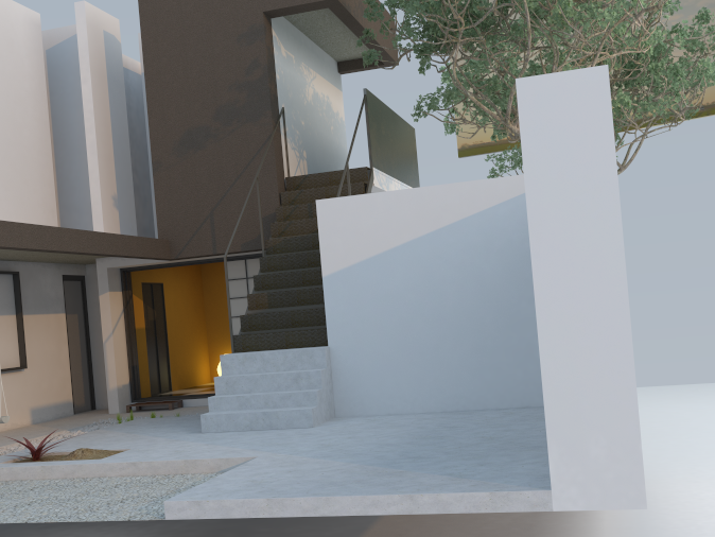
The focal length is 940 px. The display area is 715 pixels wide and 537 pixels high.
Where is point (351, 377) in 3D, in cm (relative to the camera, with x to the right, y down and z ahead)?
(-6, 111, 954)

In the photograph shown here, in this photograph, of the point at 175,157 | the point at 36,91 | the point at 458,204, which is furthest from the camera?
the point at 36,91

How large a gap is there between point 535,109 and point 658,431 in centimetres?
779

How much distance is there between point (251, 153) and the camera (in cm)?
1216

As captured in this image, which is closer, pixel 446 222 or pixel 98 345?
pixel 446 222

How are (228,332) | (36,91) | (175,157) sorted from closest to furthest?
(175,157) < (36,91) < (228,332)

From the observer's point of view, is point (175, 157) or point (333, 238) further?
point (175, 157)

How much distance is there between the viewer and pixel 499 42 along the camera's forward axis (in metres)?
11.2

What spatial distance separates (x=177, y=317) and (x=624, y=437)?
35.8 feet

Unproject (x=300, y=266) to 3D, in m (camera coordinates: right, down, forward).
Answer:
(-0.66, -0.02, 10.94)

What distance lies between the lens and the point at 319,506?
17.7 feet

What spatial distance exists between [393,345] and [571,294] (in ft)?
14.7

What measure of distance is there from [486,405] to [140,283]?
6634 millimetres

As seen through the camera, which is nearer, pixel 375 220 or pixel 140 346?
pixel 375 220

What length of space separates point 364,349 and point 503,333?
55.5 inches

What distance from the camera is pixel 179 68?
12.5m

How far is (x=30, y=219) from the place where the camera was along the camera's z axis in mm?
12772

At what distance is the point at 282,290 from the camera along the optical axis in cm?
1070

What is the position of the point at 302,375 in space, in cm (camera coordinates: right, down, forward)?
(-54, 106, 929)

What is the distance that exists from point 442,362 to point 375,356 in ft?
2.28

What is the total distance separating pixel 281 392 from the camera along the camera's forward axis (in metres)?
9.23

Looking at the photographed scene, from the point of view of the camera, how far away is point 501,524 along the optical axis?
7.52m

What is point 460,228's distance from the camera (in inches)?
365
